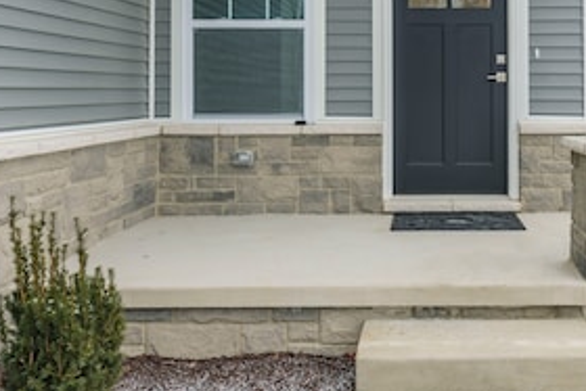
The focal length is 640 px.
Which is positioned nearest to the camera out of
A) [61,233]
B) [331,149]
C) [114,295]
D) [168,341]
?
[114,295]

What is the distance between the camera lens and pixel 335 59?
15.2 feet

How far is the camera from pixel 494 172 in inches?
180

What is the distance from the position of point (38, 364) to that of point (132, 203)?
2.17 meters

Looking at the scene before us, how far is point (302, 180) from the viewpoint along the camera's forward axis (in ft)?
15.5

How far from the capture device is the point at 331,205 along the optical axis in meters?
4.71

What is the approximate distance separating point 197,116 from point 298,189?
0.91 metres

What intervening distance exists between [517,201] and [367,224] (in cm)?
113

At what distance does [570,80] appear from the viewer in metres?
4.33

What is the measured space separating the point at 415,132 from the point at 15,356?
296 cm

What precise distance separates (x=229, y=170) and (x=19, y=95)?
1643mm

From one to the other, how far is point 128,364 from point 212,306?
17.0 inches

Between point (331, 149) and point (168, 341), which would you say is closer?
point (168, 341)

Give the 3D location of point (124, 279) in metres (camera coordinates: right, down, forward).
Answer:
(-0.74, 0.36, 3.32)

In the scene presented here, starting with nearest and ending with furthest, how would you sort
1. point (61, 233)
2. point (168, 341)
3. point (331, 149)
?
point (168, 341)
point (61, 233)
point (331, 149)

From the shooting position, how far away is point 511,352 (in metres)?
2.56

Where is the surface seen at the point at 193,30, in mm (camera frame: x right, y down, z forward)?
(-700, -1216, 4815)

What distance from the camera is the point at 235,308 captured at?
315 centimetres

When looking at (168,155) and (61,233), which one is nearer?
(61,233)

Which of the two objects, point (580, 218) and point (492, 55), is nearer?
point (580, 218)

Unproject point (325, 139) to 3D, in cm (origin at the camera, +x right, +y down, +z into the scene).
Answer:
(25, -41, 468)

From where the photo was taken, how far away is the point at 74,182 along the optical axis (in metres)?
3.86

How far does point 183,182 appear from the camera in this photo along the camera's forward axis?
192 inches
